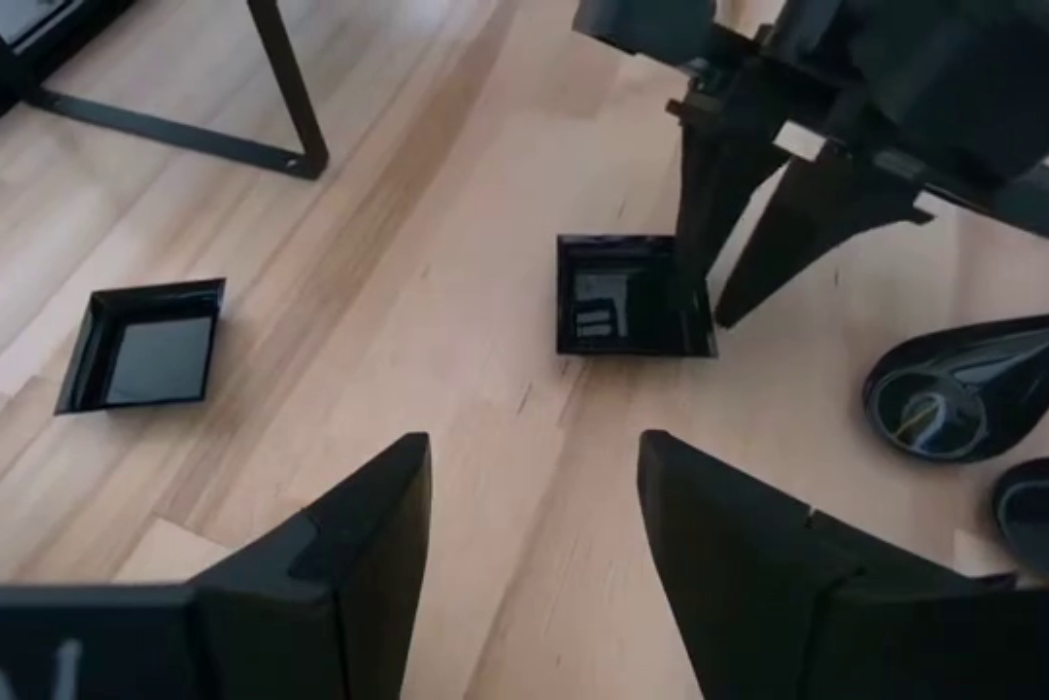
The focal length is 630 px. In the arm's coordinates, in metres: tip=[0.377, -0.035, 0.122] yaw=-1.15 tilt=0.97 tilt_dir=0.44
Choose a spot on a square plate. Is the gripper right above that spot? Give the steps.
Square plate: at (138, 366)
Spot straight below the gripper: (525, 628)
Offset right in the picture ≈ -0.166 m
Offset up in the picture ≈ 0.106 m
Picture right, in the arm's axes = (cos(yaw), sin(yaw)) = (cos(-1.15), sin(-1.15)) = (0.408, -0.913)
Picture up, in the arm's axes = (-sin(yaw), cos(yaw)) = (0.913, 0.408)
Move = offset right × picture right + offset up × picture up = -0.166 × (0.408, -0.913) + 0.106 × (0.913, 0.408) = (0.029, 0.195) m
Goal = tip + move = (0.377, -0.035) + (0.029, 0.195) = (0.406, 0.160) m
Distance to move = √(0.029² + 0.195²) = 0.197 m
Lined up (within 0.02 m)? 0.197 ≥ 0.02, so no
